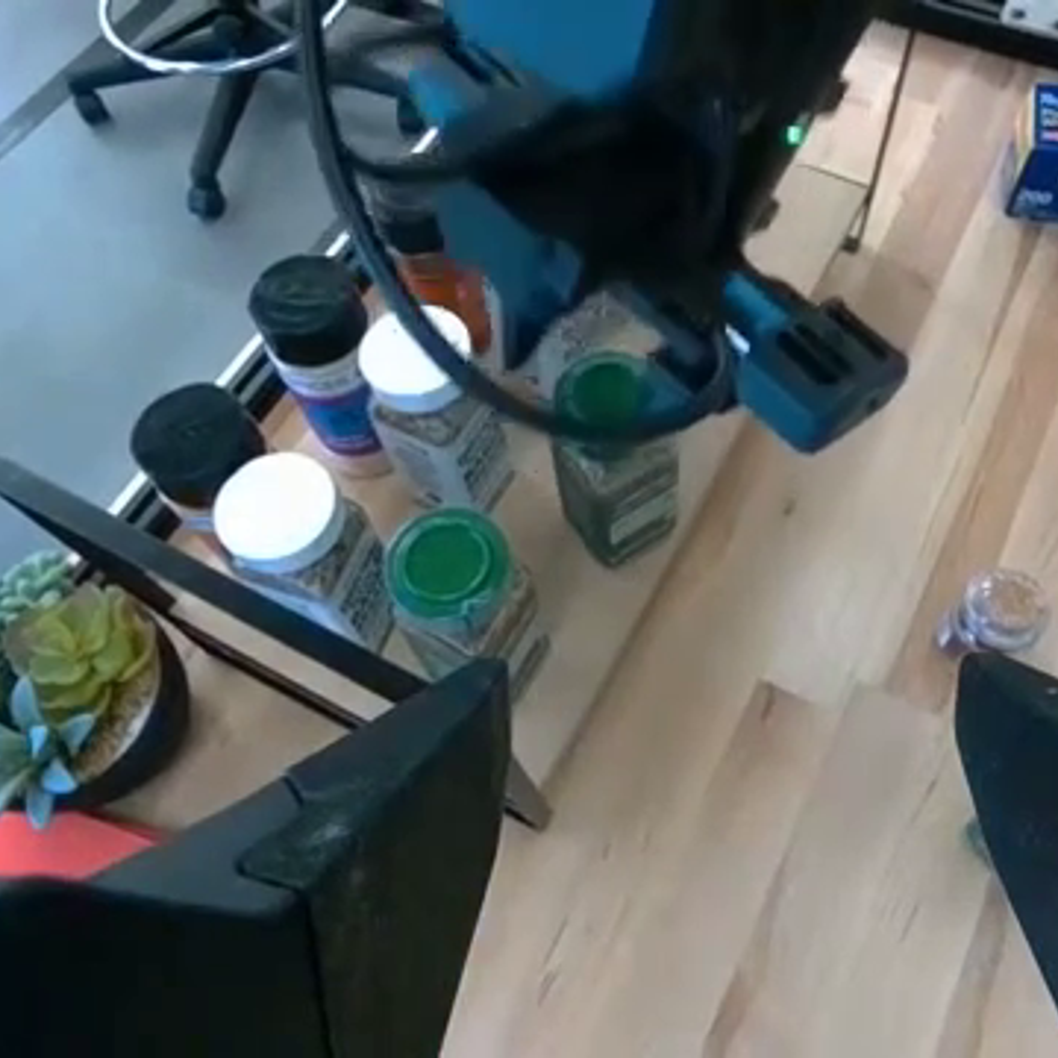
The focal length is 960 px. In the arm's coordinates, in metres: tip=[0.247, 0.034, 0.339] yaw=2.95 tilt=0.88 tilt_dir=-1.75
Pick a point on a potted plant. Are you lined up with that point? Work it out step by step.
Potted plant: pixel (7, 686)
Where the gripper would land if it went straight down: (677, 985)
Error right in the picture ≈ -0.280 m
Error up in the picture ≈ 0.106 m
Picture right, in the arm's axes = (cos(yaw), sin(yaw)) = (cos(2.95), sin(2.95)) = (-0.982, 0.190)
Picture up, in the arm's axes = (-sin(yaw), cos(yaw)) = (-0.190, -0.982)
Move = error right * picture right + error up * picture up = -0.280 * (-0.982, 0.190) + 0.106 * (-0.190, -0.982) = (0.255, -0.157) m
New position = tip + move = (0.247, 0.034) + (0.255, -0.157) = (0.502, -0.123) m
Length of the move = sqrt(0.255^2 + (-0.157)^2) = 0.299 m
Lined up (within 0.02 m)? 0.299 >= 0.02, so no
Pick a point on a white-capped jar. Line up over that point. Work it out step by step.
White-capped jar: pixel (439, 427)
Where the gripper would land if it went straight down: (677, 985)
Error right in the picture ≈ -0.096 m
Error up in the picture ≈ 0.195 m
Picture right, in the arm's axes = (cos(yaw), sin(yaw)) = (cos(2.95), sin(2.95)) = (-0.982, 0.190)
Picture up, in the arm's axes = (-sin(yaw), cos(yaw)) = (-0.190, -0.982)
Move = error right * picture right + error up * picture up = -0.096 * (-0.982, 0.190) + 0.195 * (-0.190, -0.982) = (0.057, -0.210) m
New position = tip + move = (0.247, 0.034) + (0.057, -0.210) = (0.304, -0.176) m
Length of the move = sqrt(0.057^2 + (-0.210)^2) = 0.218 m
Already lined up (within 0.02 m)? 0.218 >= 0.02, so no
